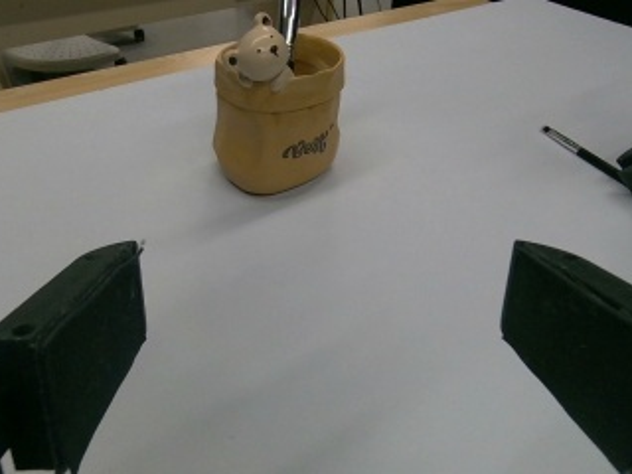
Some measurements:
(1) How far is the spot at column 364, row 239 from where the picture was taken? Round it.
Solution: 10 inches
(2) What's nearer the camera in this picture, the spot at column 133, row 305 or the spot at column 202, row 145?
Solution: The spot at column 133, row 305
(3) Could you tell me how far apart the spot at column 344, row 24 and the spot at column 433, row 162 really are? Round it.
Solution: 13 inches
